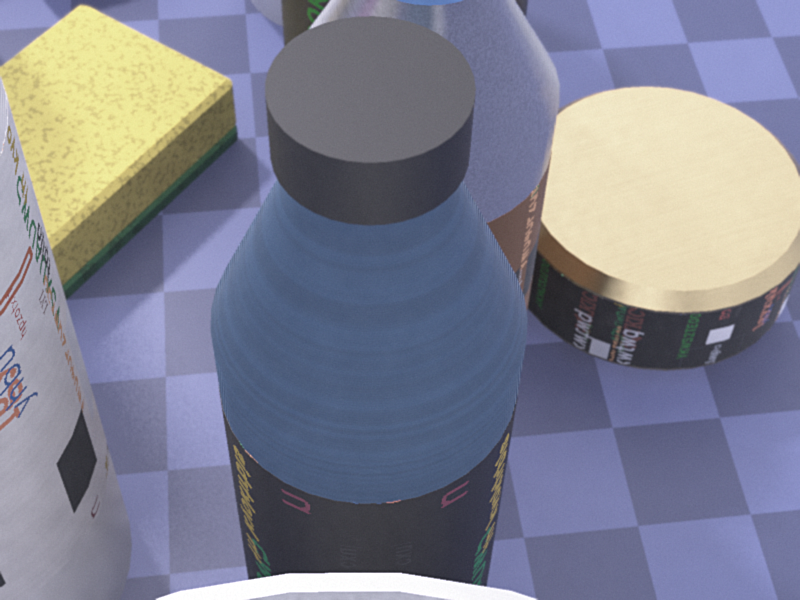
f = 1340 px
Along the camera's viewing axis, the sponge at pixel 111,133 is 39.3 cm out.
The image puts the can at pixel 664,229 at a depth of 36.3 cm.
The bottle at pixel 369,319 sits 20.4 cm from the camera.
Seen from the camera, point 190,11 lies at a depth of 46.6 cm.
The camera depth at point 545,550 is 34.2 cm.
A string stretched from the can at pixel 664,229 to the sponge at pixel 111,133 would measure 16.2 cm.
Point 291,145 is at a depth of 18.5 cm.
